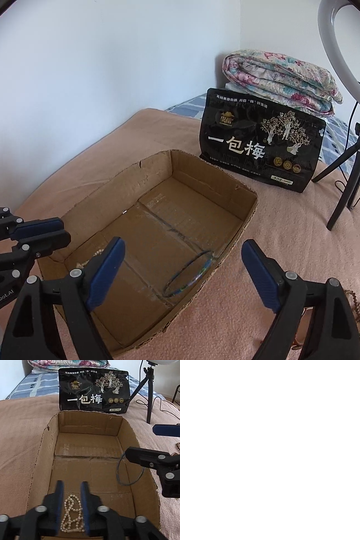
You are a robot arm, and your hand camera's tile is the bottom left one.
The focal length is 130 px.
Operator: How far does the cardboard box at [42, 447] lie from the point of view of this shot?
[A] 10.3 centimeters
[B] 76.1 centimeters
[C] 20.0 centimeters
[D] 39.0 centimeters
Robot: C
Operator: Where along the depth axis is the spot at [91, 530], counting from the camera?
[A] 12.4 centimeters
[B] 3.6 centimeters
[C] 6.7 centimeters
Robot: C
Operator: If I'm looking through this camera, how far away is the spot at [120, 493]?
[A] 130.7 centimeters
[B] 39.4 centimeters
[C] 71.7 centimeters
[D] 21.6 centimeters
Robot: D
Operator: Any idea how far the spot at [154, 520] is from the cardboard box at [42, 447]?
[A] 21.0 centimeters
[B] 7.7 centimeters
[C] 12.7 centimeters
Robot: A
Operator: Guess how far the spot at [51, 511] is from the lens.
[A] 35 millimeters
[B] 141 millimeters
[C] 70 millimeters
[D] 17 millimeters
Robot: C
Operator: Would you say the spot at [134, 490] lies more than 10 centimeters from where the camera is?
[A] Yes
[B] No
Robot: A
